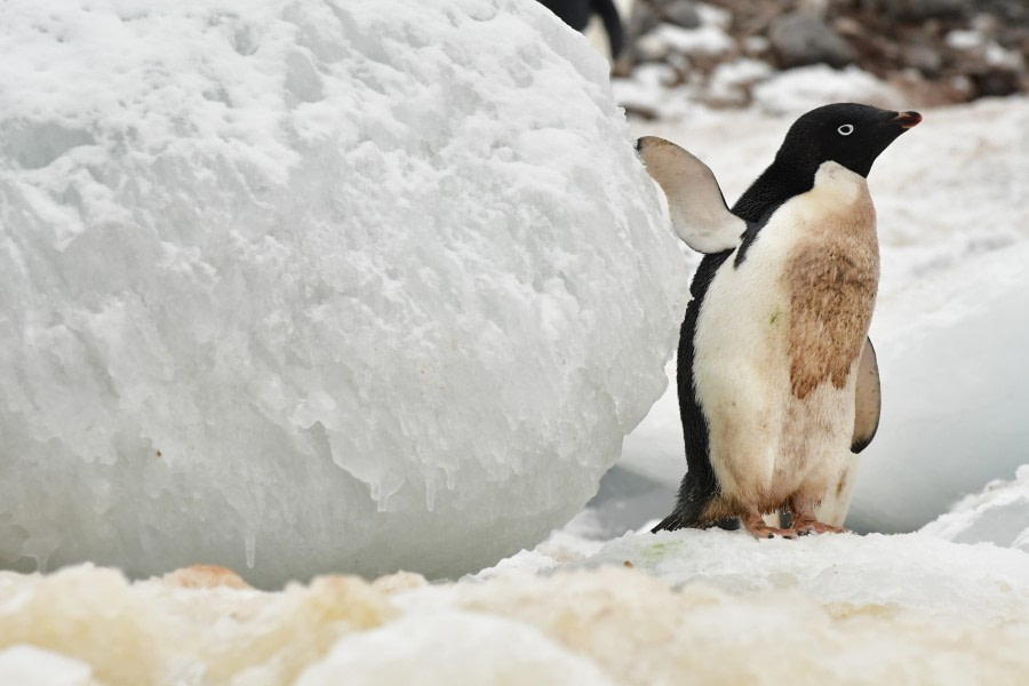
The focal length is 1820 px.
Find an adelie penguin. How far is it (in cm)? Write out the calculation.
Location: (778, 322)
Edges: (757, 535), (802, 117)
Size in pixels = √((802 − 757)² + (535 − 117)²) = 420 px
Actual size ≈ 60.0 cm
Depth = focal length × actual size ÷ size in pixels = 1820 × 60.0 ÷ 420 = 260.0 cm
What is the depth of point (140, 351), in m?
2.149
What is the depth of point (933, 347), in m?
3.292
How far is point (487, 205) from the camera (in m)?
2.305
